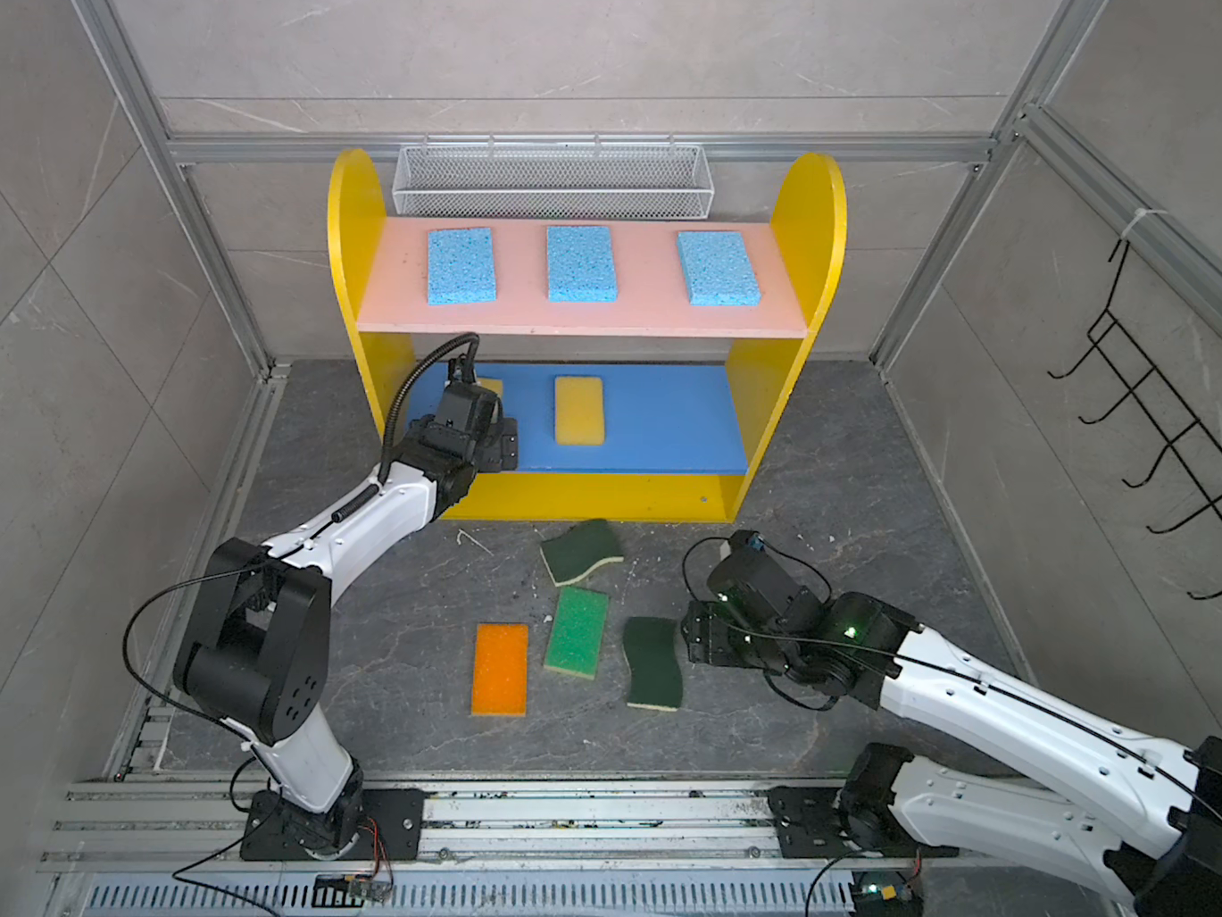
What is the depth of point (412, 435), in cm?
85.4
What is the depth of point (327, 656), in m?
0.504
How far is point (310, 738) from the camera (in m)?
0.569
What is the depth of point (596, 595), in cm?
91.8
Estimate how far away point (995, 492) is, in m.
0.979
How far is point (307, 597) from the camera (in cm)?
45.9
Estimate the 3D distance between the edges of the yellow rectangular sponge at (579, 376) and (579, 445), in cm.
11.2
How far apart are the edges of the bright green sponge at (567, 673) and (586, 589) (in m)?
0.115
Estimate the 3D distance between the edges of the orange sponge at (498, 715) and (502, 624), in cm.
11.2
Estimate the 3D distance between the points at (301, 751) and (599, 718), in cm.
40.1
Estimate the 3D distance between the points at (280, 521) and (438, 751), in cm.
43.3
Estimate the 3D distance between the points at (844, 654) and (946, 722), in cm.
8.3
